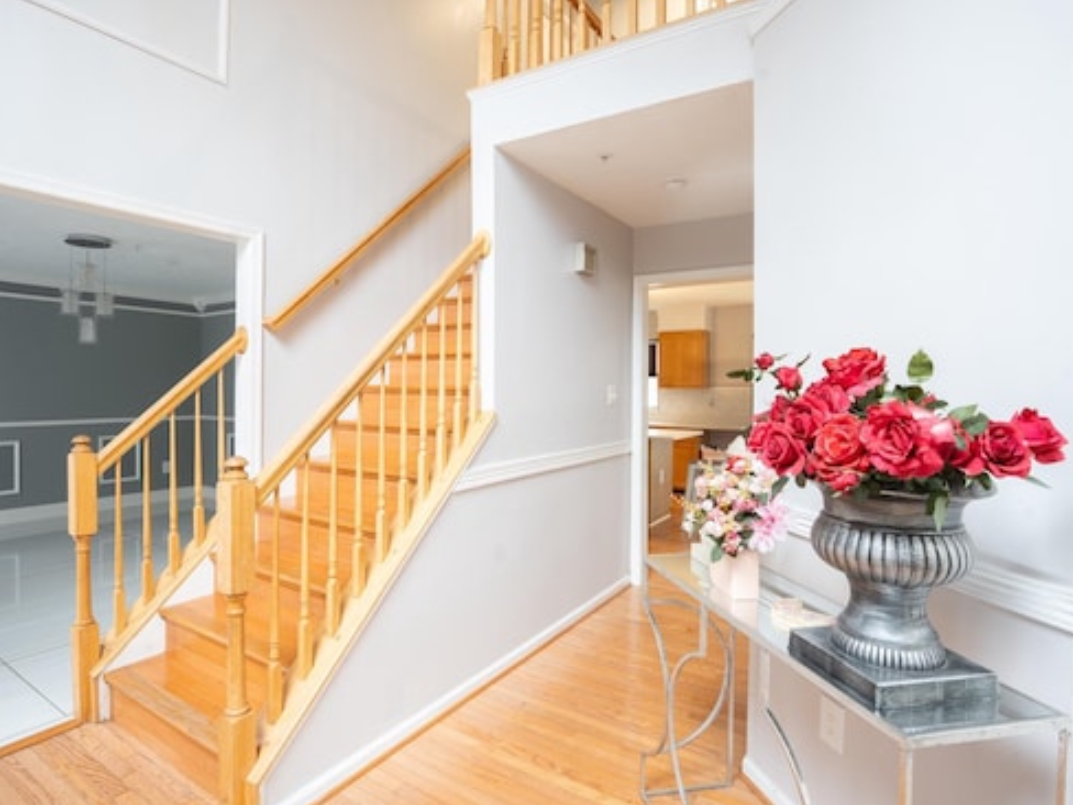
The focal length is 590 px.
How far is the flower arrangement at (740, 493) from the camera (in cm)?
144.7
